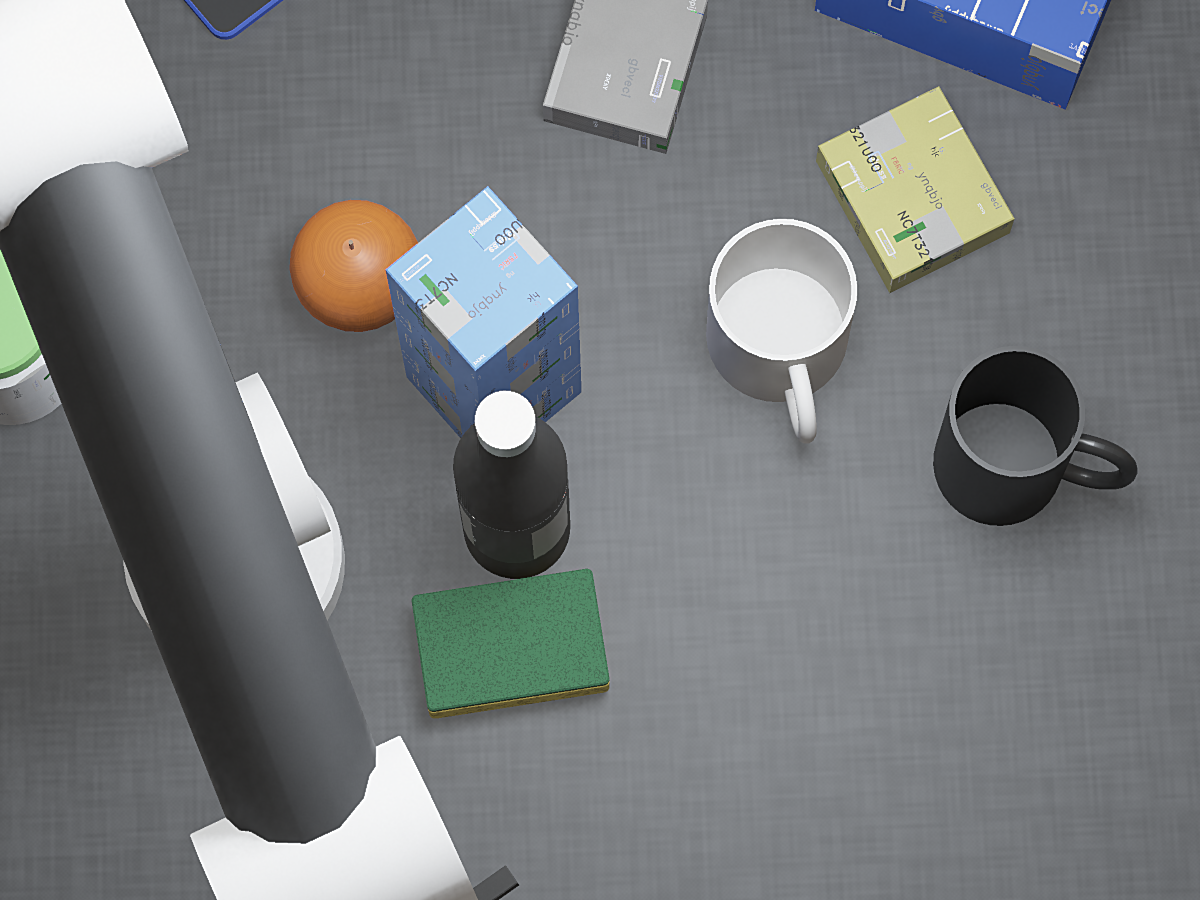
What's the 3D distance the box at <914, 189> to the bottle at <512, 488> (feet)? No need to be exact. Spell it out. One foot
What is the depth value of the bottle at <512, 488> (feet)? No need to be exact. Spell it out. Seven feet
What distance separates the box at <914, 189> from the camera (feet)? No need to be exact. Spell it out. Seven feet
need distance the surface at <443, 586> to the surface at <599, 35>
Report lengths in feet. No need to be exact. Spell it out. One foot
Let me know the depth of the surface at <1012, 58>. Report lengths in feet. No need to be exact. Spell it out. Seven feet
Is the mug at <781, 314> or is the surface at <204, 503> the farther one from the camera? The mug at <781, 314>
